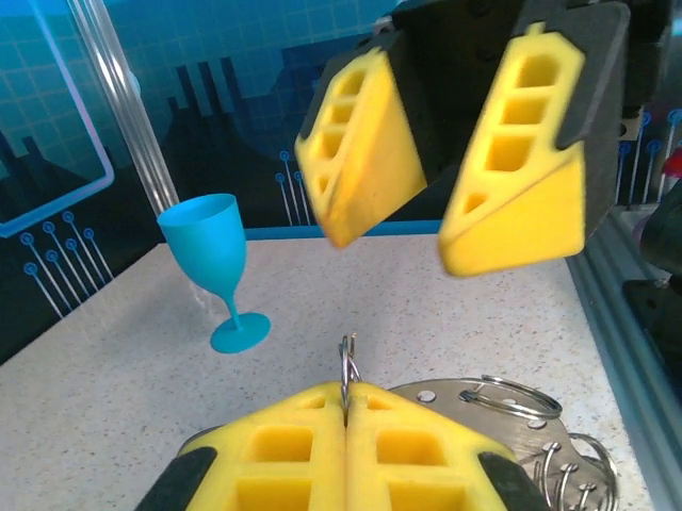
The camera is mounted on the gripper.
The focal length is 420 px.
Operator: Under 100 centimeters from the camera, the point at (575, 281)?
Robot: Yes.
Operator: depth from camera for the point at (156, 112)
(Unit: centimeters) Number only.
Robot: 74.2
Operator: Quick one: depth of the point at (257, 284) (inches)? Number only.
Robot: 23.7
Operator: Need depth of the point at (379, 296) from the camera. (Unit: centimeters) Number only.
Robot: 52.4
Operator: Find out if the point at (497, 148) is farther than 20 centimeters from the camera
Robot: No.
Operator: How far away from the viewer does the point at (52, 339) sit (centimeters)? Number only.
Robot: 57.2
